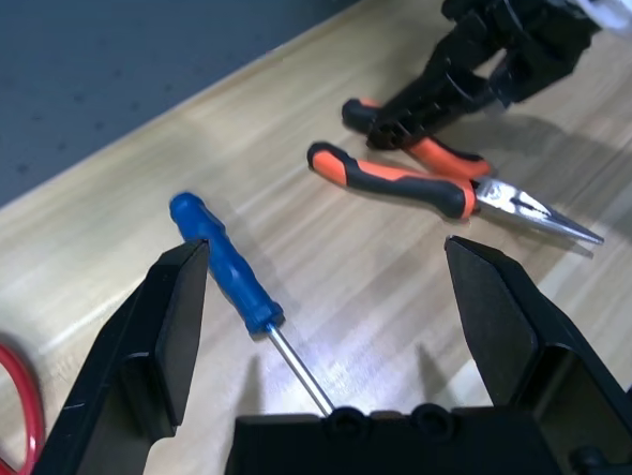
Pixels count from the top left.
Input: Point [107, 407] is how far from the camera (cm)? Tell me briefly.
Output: The photo places point [107, 407] at a depth of 7.0 centimeters.
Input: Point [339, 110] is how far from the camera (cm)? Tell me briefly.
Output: The photo places point [339, 110] at a depth of 28.0 centimeters.
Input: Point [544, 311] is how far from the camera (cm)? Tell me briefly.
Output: The photo places point [544, 311] at a depth of 8.8 centimeters.
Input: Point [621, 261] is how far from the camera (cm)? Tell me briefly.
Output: The photo places point [621, 261] at a depth of 22.2 centimeters.
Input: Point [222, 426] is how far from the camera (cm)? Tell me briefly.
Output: The photo places point [222, 426] at a depth of 18.3 centimeters.
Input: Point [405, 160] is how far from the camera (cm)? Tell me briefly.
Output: The photo places point [405, 160] at a depth of 26.6 centimeters.
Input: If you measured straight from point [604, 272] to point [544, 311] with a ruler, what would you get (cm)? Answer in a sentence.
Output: The direct distance between point [604, 272] and point [544, 311] works out to 16.9 centimeters.
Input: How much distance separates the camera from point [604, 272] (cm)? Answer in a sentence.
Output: Relative to the camera, point [604, 272] sits at a depth of 22.1 centimeters.
